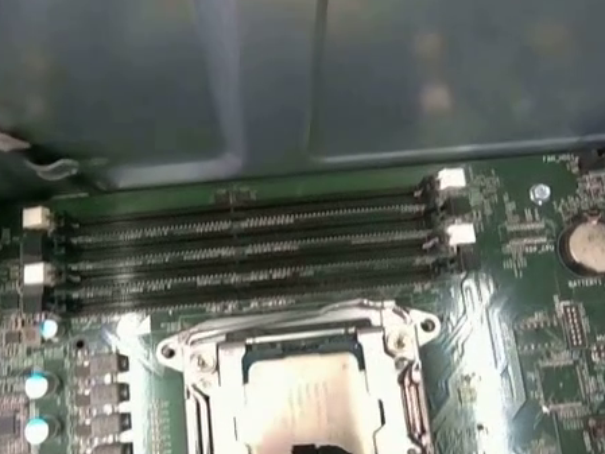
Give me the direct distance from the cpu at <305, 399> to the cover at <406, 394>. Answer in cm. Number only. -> 3.5
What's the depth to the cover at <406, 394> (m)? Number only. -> 0.183
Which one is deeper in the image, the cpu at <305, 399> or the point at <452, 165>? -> point at <452, 165>
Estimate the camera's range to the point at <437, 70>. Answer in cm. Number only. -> 15.4
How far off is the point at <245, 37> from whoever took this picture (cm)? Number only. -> 13.0
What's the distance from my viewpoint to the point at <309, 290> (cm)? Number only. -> 19.6
